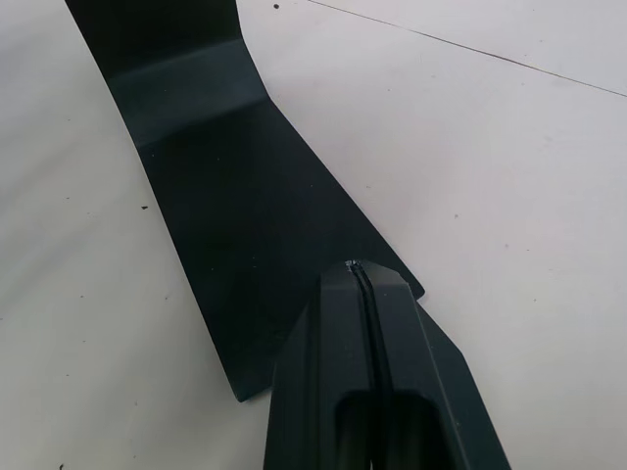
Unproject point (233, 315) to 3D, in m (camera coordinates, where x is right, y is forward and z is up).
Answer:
(-0.021, 0.101, -0.022)

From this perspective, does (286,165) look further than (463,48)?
No

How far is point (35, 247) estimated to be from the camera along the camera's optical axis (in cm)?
13.2

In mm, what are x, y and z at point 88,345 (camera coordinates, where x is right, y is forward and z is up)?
(-66, 112, -33)

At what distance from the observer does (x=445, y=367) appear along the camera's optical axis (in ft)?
0.209

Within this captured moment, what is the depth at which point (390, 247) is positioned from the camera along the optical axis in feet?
0.387

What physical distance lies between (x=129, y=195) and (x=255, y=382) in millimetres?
83

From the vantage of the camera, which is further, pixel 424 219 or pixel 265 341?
pixel 424 219

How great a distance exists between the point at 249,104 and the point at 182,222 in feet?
0.190

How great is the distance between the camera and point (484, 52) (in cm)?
19.3

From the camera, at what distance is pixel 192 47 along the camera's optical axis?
13.9 centimetres

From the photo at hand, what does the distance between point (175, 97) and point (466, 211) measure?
0.113 m

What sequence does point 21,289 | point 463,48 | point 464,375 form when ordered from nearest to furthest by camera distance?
point 464,375 < point 21,289 < point 463,48

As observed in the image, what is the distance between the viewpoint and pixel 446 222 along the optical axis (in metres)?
0.131

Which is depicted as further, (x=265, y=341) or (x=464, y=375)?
(x=265, y=341)

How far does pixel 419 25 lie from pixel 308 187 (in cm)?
13.9

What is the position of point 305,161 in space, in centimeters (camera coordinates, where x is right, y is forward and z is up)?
(-0.3, 13.5, 2.5)

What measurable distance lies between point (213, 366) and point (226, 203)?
0.050 m

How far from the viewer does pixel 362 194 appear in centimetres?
13.5

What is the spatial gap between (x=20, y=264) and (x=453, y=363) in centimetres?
14.0

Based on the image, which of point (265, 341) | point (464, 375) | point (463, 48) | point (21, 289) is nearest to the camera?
point (464, 375)

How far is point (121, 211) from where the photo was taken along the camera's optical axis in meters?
0.133

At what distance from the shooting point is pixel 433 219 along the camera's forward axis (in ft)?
0.431
